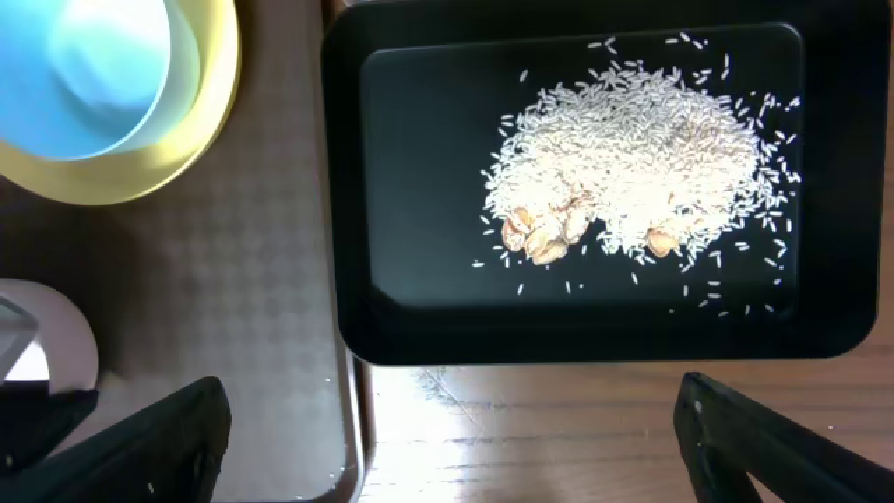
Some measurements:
How far apart are the jaw tips and the yellow plate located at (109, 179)?
0.279 m

Fingertips to the black tray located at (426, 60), what's the distance?
0.221 m

